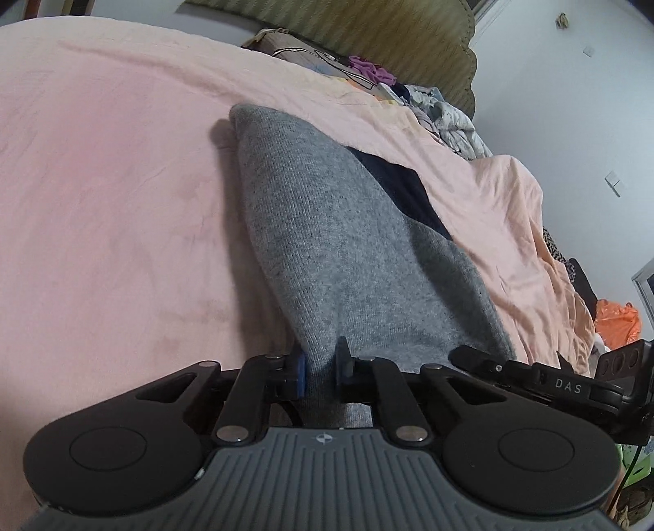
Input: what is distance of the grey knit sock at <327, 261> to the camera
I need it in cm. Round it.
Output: Looks like 16cm.
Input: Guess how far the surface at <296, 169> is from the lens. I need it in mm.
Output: It's about 194mm away.
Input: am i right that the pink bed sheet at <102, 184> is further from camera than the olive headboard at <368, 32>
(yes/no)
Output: no
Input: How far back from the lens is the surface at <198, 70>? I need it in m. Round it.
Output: Maybe 0.31m.
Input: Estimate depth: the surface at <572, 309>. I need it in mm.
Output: The depth is 481mm.
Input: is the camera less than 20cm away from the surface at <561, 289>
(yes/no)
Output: no
